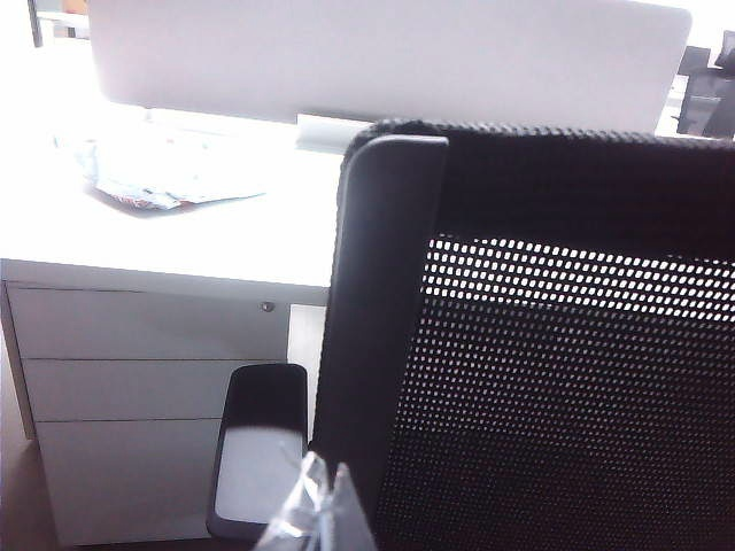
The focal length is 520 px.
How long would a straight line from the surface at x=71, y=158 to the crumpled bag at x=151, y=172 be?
5.6 inches
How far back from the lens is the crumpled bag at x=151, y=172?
26.2 inches
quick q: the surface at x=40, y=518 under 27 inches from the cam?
no
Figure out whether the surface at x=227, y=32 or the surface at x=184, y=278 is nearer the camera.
the surface at x=184, y=278
